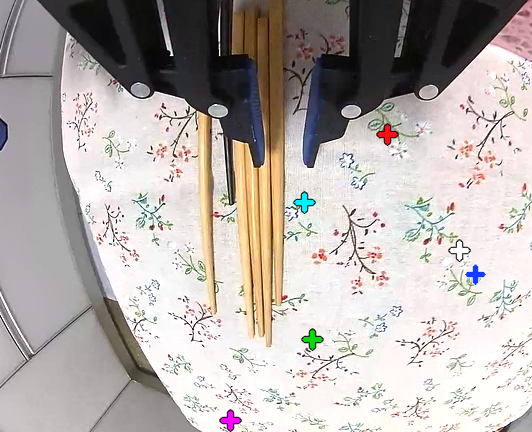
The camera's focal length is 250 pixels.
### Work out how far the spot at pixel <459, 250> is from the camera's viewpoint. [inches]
5

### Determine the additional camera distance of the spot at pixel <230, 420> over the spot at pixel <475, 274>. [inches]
5

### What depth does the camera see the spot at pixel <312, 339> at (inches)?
7

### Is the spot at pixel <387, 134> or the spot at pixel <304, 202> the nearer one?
spot at pixel <387, 134>

